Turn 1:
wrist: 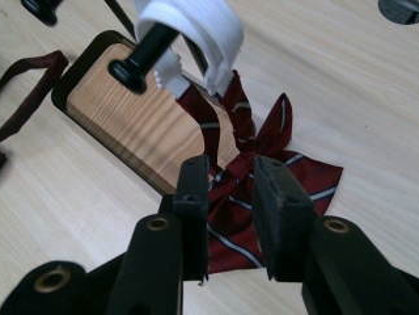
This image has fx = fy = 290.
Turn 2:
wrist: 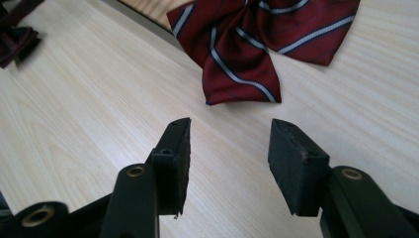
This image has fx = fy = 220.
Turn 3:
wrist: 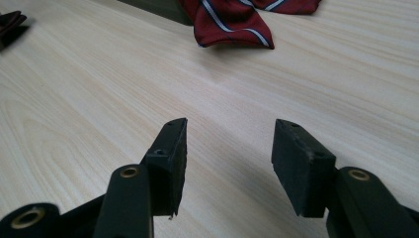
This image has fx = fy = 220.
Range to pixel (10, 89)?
22.3cm
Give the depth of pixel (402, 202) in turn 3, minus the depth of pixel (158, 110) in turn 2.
-8.8cm
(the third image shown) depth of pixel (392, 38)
15.2cm
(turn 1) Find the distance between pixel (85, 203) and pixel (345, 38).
30.3cm
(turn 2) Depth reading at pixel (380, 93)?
15.5cm
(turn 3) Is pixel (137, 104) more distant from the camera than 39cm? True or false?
false
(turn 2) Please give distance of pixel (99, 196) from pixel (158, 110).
9.3cm
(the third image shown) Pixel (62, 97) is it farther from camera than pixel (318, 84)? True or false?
true
